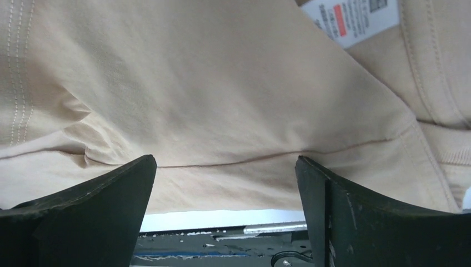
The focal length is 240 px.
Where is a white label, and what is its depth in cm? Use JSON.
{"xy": [352, 16], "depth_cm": 9.1}
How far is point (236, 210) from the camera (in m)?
0.22
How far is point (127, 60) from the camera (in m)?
0.13
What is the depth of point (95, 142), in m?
0.18
